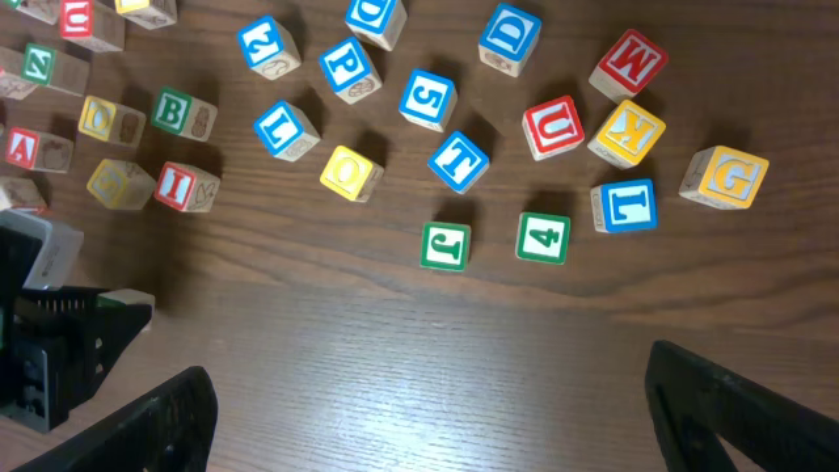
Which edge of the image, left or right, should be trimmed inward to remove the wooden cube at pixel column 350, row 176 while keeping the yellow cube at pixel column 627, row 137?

left

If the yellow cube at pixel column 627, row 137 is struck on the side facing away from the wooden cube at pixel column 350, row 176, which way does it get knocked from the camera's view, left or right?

left

